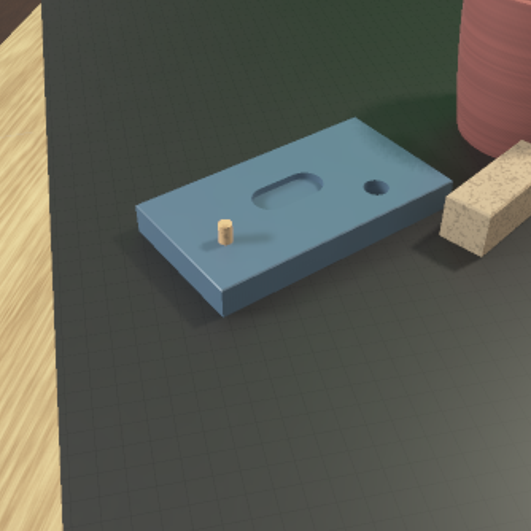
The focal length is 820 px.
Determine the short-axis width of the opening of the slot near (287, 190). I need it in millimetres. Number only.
16
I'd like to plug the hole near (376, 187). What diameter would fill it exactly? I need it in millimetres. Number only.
11
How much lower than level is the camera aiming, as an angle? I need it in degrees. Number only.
41
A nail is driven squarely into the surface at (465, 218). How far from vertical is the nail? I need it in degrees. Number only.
90
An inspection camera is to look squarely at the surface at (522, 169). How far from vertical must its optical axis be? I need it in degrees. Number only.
0
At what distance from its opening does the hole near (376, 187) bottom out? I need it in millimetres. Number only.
6
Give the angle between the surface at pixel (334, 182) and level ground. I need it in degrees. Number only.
0
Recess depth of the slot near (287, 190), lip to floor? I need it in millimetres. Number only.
3
